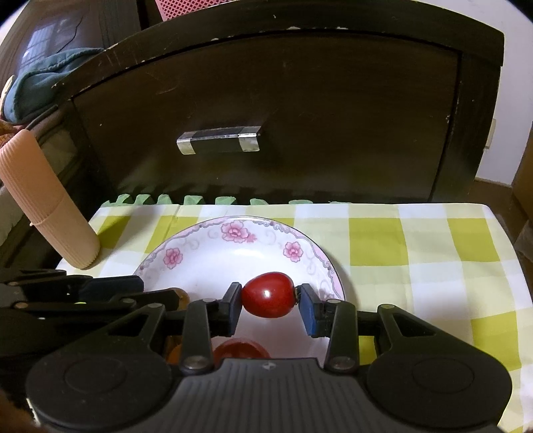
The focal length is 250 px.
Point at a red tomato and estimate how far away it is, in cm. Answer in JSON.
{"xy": [269, 296], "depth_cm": 12.9}
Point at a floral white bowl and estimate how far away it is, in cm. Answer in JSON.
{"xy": [215, 253], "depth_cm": 23.0}
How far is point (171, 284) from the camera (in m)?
0.21
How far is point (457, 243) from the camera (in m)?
0.19
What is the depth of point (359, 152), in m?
0.22
